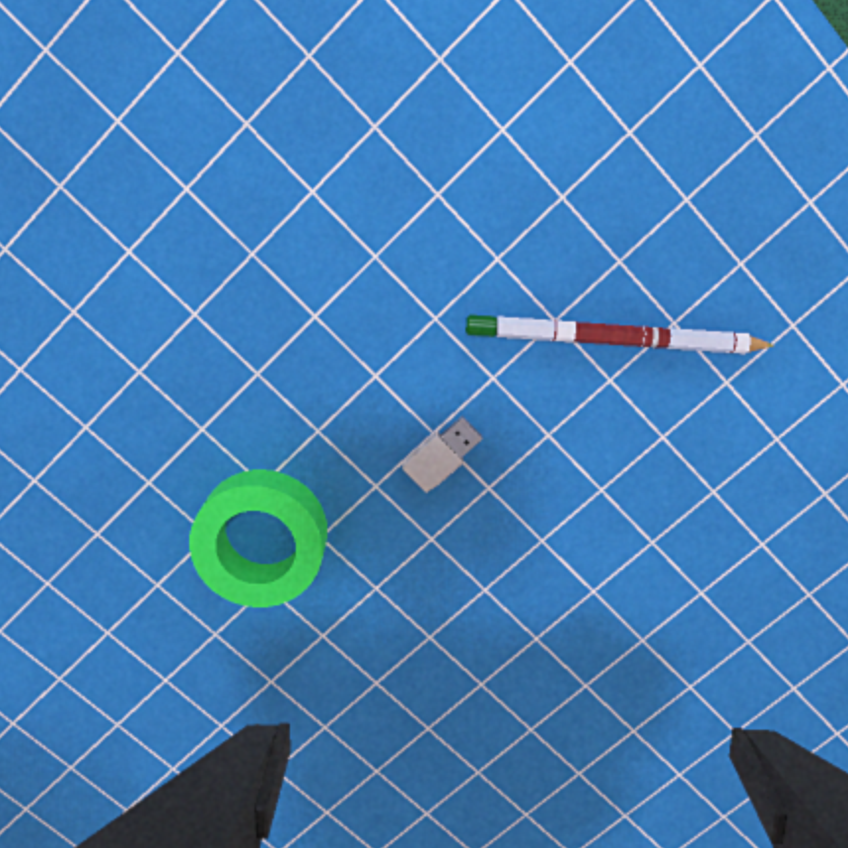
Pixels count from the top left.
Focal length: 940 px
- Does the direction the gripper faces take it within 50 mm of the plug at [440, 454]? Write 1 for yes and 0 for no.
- 1
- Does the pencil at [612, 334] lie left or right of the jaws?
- Right, that's it.
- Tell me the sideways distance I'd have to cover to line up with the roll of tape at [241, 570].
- About 9.3 cm to the left, I think.
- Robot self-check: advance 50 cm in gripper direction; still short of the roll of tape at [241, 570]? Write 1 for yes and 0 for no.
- 0
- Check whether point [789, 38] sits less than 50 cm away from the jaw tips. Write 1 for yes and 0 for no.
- 1
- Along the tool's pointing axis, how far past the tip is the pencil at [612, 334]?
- The pencil at [612, 334]: 23.6 cm.
